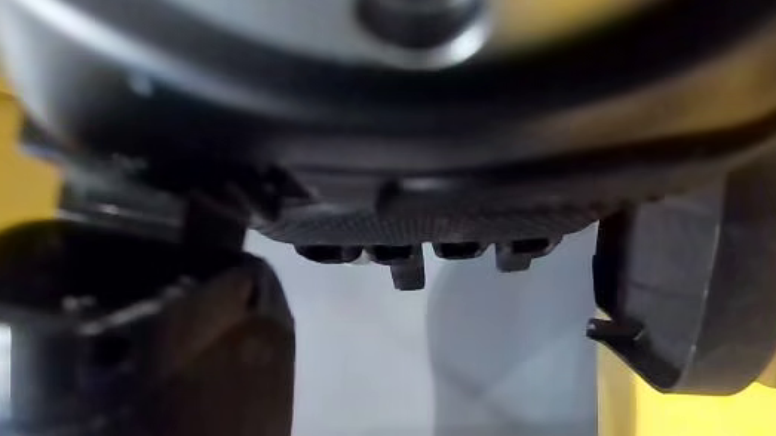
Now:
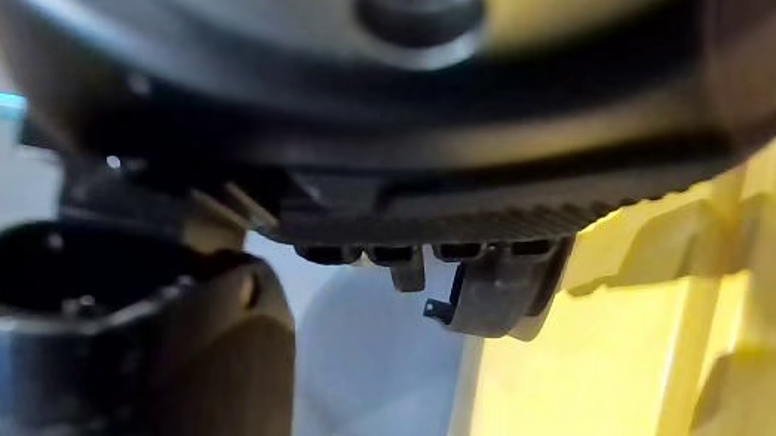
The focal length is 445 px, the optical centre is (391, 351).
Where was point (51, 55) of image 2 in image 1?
on the gripper
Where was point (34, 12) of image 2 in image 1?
on the gripper
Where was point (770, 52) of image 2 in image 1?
on the gripper
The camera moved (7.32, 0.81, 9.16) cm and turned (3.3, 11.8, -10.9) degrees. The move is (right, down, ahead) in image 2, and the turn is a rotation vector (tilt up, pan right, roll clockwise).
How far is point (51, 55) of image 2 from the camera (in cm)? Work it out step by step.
Match in image 1: it moves with the camera, so can't triangulate
Estimated depth ≈ 4.4 cm
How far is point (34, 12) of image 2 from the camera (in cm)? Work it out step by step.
Match in image 1: it moves with the camera, so can't triangulate
Estimated depth ≈ 4.1 cm
